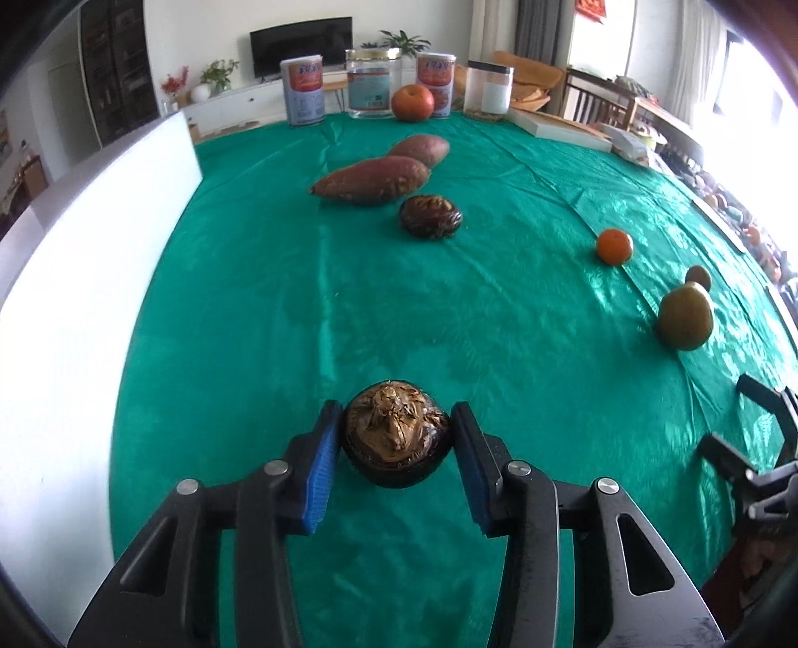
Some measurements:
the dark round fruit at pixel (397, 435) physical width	3.5 cm
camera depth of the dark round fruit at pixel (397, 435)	8.9 cm
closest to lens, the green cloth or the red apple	The green cloth
